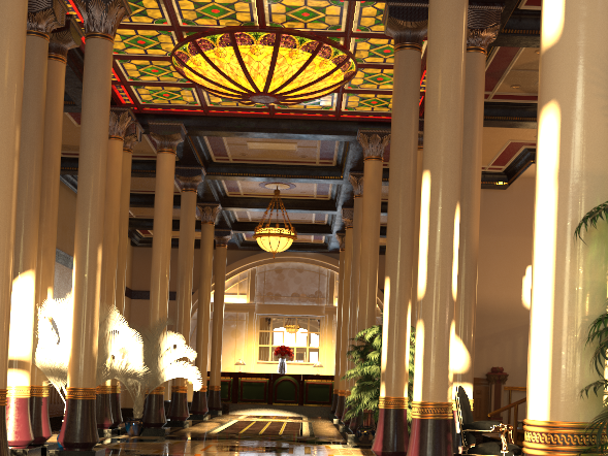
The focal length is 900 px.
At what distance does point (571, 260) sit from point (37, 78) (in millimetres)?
9399

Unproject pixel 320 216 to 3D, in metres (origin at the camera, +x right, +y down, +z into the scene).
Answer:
(0.52, -0.33, 27.77)

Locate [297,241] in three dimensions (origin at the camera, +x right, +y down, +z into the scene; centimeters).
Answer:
(-19, 54, 3265)

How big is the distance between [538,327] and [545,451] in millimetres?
530

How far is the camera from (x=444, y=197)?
26.2ft

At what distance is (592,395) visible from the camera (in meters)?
3.67

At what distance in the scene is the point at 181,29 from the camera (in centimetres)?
1364

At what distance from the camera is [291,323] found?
33028mm

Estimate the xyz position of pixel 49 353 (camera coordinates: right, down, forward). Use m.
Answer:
(-3.29, 1.64, 11.65)

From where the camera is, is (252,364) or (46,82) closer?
(46,82)

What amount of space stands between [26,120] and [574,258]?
9.25 m

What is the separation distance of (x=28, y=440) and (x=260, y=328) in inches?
870

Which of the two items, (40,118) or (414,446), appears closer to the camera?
(414,446)

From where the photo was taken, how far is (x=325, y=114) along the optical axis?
17.3 metres

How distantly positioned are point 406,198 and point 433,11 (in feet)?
11.4

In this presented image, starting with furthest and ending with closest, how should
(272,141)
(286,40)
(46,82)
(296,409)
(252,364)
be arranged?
(252,364)
(296,409)
(272,141)
(286,40)
(46,82)

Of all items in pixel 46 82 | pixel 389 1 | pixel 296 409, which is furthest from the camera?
pixel 296 409

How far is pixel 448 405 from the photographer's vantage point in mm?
7696

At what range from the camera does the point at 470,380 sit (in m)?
11.1

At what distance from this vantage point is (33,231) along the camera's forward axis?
1149 centimetres

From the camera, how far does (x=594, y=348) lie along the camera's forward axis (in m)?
3.70

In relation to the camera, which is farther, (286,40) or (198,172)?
(198,172)

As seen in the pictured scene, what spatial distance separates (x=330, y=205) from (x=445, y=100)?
17.2 metres
